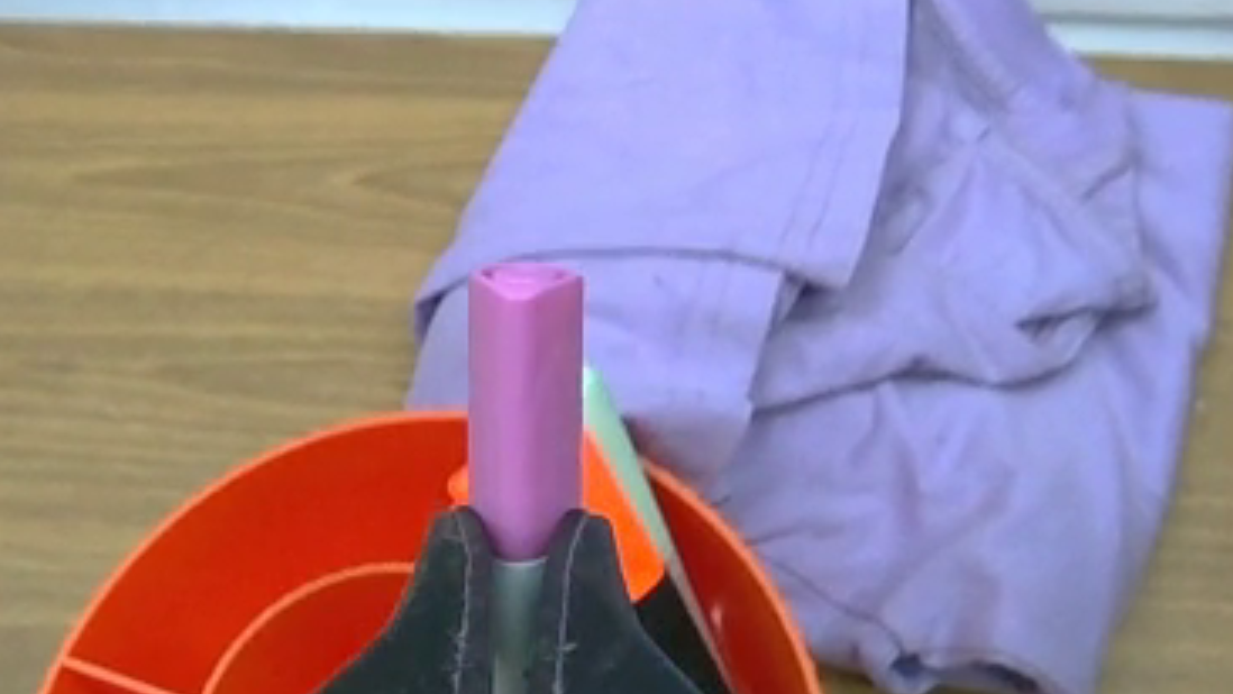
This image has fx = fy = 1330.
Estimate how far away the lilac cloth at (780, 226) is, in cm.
37.8
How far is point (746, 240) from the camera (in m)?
0.334
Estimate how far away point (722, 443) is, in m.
0.307
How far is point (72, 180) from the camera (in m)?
0.440
